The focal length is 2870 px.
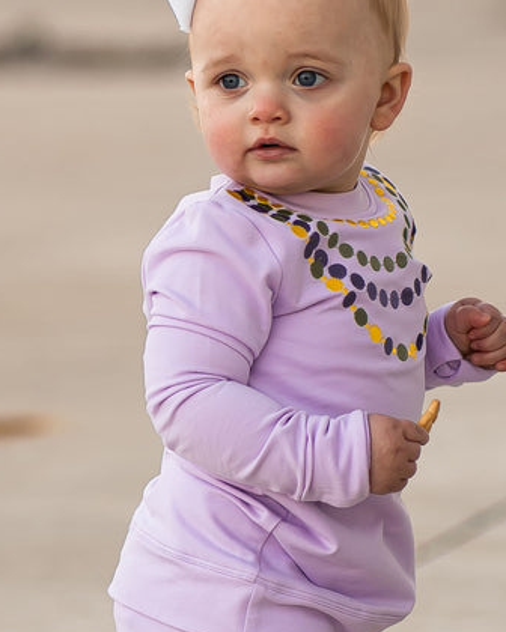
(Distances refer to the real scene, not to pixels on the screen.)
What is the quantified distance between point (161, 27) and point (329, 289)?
2093cm

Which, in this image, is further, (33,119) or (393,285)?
(33,119)

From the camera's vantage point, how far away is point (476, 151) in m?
13.8

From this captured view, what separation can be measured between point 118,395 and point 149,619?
179 inches

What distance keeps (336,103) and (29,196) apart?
919 cm

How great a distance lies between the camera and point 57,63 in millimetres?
20468

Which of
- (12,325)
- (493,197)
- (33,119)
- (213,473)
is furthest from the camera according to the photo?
(33,119)

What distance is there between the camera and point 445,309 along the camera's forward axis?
3224mm

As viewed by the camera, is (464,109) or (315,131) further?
(464,109)

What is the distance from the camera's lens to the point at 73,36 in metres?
22.9

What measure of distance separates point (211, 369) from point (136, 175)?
1001cm

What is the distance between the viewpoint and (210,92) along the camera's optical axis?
3.01m

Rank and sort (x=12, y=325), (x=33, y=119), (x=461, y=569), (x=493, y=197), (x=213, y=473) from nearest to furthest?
(x=213, y=473) → (x=461, y=569) → (x=12, y=325) → (x=493, y=197) → (x=33, y=119)

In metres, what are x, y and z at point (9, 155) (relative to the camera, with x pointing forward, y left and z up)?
(13.87, 1.18, 0.78)

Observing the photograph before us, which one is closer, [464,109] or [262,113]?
[262,113]

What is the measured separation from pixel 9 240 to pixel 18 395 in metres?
3.14

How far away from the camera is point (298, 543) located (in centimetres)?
296

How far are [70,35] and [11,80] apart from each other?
4049 millimetres

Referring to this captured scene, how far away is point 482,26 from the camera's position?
2356 centimetres

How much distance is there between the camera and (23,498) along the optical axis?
6311 mm

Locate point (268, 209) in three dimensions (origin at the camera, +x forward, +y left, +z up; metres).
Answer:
(2.99, -0.02, 0.11)

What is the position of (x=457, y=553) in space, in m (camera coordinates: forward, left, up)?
(5.81, -0.41, -0.48)

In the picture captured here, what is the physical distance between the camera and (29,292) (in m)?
9.30
